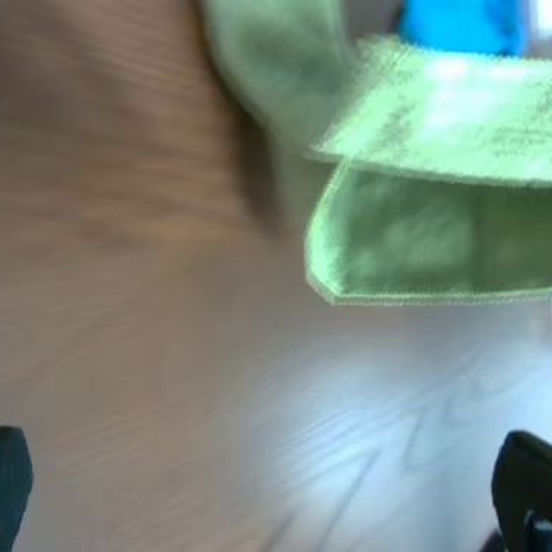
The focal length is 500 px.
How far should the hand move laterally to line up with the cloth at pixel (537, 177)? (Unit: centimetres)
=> right by 10.1 cm
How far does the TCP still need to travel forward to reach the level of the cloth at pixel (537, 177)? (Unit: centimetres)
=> 10.4 cm
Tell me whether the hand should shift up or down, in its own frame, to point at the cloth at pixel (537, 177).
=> up
